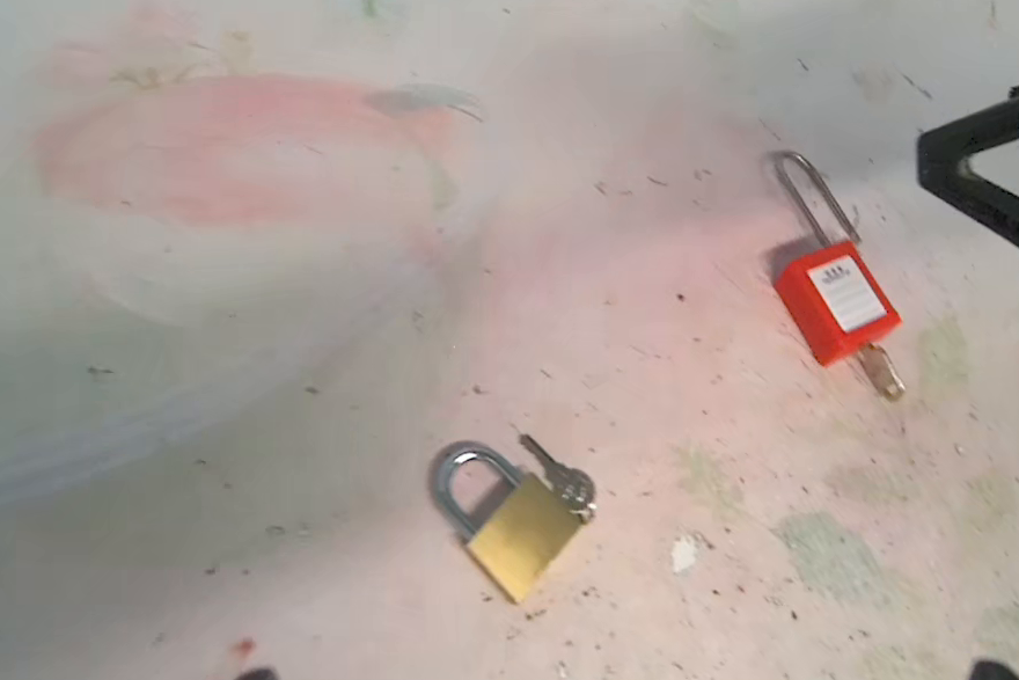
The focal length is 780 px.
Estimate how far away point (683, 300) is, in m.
0.358
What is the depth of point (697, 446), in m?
0.327
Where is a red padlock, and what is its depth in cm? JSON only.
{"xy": [827, 286], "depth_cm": 35.7}
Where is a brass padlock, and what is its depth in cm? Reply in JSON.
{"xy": [526, 527], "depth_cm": 28.3}
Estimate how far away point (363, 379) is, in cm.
30.3
